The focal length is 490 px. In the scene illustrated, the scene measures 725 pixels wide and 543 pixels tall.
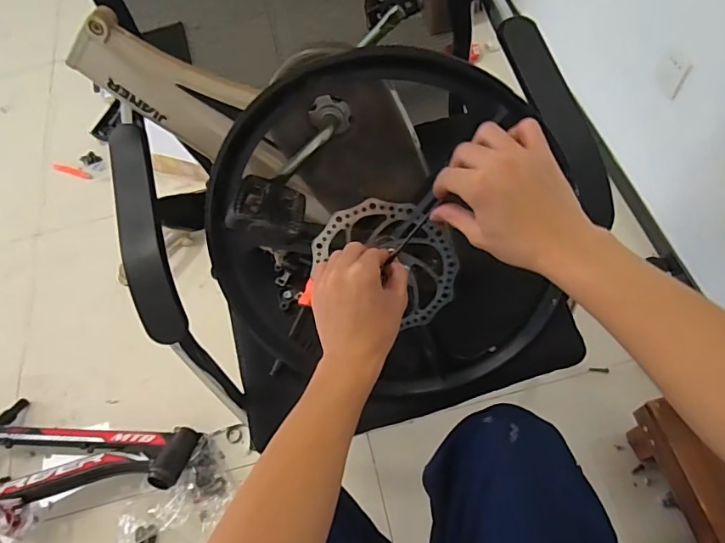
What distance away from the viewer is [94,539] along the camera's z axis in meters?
0.987

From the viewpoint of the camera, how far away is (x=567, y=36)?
127.0cm

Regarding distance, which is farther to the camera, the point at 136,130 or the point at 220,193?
the point at 136,130

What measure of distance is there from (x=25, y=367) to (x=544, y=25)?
64.57 inches

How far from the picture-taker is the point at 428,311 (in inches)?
20.91

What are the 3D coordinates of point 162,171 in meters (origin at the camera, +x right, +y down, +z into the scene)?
(-0.608, -0.298, 1.540)

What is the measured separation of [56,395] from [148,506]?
42.2cm

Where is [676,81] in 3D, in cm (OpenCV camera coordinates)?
(64.4, -38.5, 100.4)

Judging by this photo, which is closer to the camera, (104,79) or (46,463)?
(104,79)

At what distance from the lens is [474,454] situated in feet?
1.732

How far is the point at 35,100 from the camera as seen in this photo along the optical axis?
179.3cm

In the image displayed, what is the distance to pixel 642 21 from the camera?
1.048 metres

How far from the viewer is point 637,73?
1.099 meters

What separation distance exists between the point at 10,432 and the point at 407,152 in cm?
111.2

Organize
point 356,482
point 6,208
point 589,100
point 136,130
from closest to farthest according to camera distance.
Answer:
point 136,130 < point 356,482 < point 589,100 < point 6,208

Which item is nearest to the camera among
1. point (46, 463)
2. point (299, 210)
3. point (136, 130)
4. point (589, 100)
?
point (299, 210)

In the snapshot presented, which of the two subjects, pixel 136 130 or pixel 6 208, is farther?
pixel 6 208

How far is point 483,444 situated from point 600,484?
0.631m

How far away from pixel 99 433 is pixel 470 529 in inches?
35.85

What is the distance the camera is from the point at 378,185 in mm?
599

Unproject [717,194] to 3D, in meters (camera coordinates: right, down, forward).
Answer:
(0.716, -0.152, 0.967)

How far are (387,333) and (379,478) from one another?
0.679m

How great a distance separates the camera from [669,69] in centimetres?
101.5
